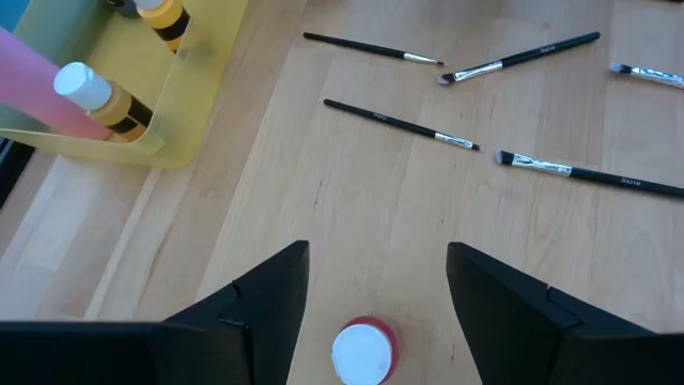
Prompt: If a printed copy of the photo were rotated by 180 degrees once, where would the pink bottle at (29,71) be, left or right? Answer in JSON.
Response: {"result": "right"}

Prompt: After a horizontal flip of this photo, the gripper would be on which side of the pink bottle at (29,71): left or right? Answer in JSON.
Response: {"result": "left"}

Prompt: From the camera's point of view, which way should the gripper move to get away from the white cap at (79,85), right or left? Answer in JSON.
Response: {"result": "right"}

